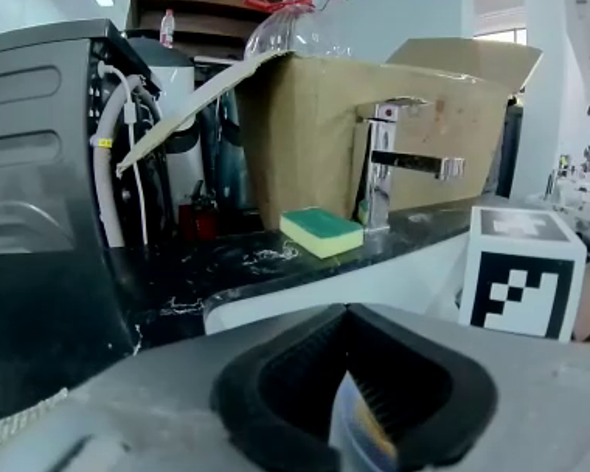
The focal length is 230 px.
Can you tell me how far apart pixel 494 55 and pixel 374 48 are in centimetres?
66.4

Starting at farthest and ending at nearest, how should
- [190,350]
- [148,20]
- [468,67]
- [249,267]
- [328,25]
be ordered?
[148,20] → [468,67] → [328,25] → [249,267] → [190,350]

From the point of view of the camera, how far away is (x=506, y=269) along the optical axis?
0.091 m

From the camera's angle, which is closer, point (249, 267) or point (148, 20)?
point (249, 267)

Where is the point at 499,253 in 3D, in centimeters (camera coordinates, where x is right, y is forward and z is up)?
(10.1, 9.3, -1.4)

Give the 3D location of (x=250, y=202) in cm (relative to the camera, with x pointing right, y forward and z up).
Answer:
(-25.0, 131.6, 18.1)

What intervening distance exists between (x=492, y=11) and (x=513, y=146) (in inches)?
162.51

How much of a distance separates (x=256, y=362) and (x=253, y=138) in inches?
16.80

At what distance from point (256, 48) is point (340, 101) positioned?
0.233 metres

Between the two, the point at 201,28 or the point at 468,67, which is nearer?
the point at 468,67

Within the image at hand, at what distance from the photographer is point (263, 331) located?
8.9 centimetres

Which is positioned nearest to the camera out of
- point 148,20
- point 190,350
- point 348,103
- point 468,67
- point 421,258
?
point 190,350

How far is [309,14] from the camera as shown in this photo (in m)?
0.323

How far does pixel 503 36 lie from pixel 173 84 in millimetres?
5314

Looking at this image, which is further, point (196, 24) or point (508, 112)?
point (196, 24)

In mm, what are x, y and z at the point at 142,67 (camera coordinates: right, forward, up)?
(-383, 429, 368)

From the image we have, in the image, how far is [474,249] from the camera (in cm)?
10.2

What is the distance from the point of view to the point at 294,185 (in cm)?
34.3

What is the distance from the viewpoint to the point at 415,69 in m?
0.255

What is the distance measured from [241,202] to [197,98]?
1053 mm

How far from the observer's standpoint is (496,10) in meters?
1.940

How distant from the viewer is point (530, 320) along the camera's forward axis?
0.275 ft

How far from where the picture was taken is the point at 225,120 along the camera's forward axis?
3.914 ft
